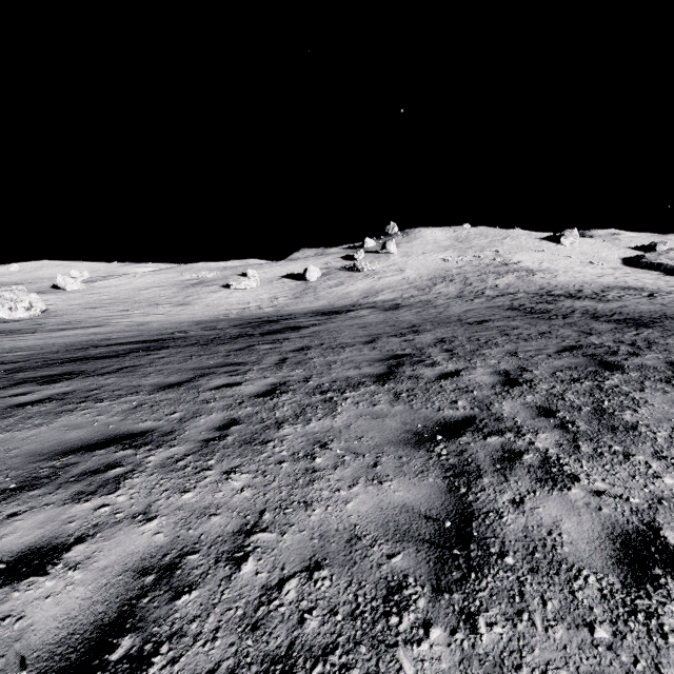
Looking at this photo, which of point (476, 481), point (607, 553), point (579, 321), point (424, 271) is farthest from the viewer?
point (424, 271)

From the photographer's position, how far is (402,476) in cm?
310

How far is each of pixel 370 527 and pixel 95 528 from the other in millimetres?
2125

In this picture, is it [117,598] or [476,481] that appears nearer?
[117,598]

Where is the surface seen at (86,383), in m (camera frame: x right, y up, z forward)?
(-5.26, -0.99, 7.09)

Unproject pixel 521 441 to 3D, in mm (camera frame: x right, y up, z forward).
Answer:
(1974, -1119, 3600)

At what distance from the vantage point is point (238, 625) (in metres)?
1.85

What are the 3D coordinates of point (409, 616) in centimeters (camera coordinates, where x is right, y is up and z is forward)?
(39, -153, 184)

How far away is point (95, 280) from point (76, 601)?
61216 millimetres

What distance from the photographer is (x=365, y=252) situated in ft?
201

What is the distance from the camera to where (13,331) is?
2372 centimetres

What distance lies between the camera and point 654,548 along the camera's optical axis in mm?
2193

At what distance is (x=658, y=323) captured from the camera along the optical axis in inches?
413

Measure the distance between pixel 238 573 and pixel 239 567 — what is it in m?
0.05

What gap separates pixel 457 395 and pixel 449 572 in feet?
10.8

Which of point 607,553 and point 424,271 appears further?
point 424,271

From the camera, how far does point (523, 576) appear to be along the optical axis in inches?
80.3

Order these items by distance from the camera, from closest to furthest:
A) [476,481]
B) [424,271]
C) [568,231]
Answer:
[476,481] < [424,271] < [568,231]

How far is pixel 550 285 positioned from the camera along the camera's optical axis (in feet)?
98.8

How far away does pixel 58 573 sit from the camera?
221 cm

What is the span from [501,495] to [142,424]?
4.40m

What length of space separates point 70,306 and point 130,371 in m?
35.7

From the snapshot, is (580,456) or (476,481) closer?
(476,481)
